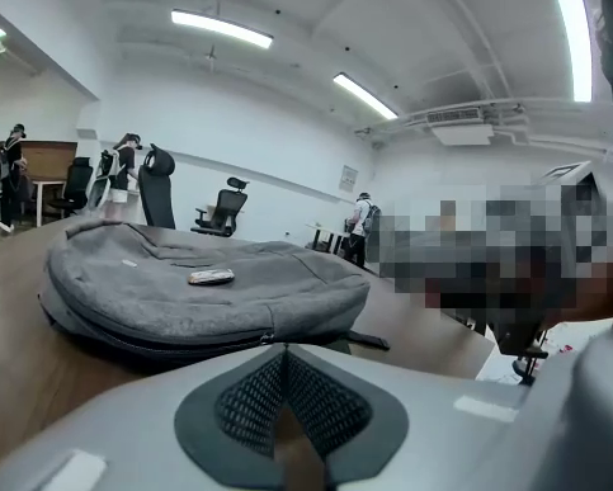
Of the spot at (309,221) and the spot at (414,114), the one farther from the camera is the spot at (309,221).
The spot at (397,130) has a depth from the camera of 3.31 m.
The depth at the spot at (229,152) is 2.96 m.
Straight-line distance, the spot at (147,251) to the spot at (414,114): 3.92 m.
